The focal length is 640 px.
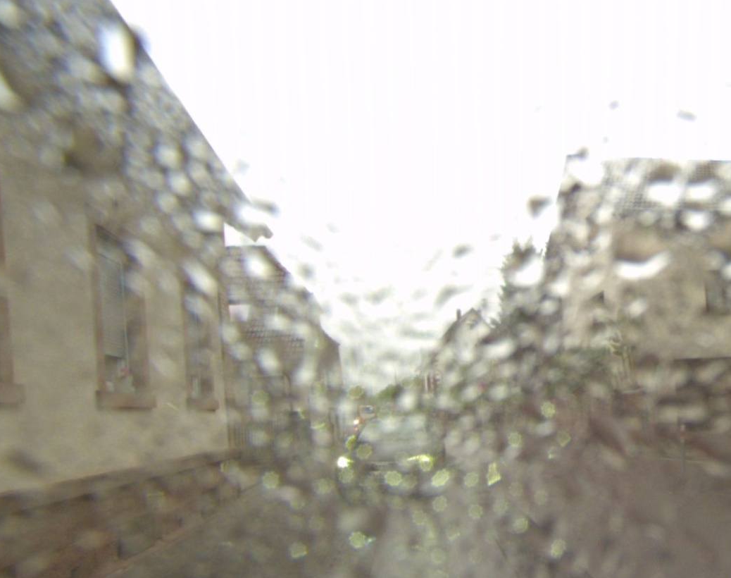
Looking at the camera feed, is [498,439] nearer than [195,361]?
No

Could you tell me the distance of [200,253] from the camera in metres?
11.9

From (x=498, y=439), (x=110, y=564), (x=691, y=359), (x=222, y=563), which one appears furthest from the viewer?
(x=498, y=439)

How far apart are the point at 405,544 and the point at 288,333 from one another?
57.6 ft

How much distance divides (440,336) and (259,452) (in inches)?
2061

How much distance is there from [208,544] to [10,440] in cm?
375

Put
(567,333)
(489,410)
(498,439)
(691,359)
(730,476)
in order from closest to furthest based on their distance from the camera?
(730,476), (691,359), (567,333), (498,439), (489,410)

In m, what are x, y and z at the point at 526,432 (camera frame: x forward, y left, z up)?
(25.97, -6.80, -5.90)

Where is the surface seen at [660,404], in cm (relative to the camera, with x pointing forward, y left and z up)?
(1627, -818, -304)

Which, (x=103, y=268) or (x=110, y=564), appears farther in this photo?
(x=103, y=268)

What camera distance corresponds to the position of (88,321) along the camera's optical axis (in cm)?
756

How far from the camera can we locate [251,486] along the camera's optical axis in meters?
16.1

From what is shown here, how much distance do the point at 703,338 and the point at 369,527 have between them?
12274mm

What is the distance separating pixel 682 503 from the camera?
26.2 ft

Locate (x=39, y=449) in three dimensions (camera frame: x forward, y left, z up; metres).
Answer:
(6.34, 2.65, -1.43)

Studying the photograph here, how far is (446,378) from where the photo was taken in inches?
2632

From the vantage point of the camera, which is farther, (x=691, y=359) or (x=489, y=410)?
(x=489, y=410)

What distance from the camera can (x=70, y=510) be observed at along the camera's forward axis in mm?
6399

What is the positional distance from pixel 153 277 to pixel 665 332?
13030mm

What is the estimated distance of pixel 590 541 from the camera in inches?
262

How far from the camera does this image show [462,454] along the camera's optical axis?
21004 millimetres

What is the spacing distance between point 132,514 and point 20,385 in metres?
2.33

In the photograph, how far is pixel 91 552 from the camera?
6.83m
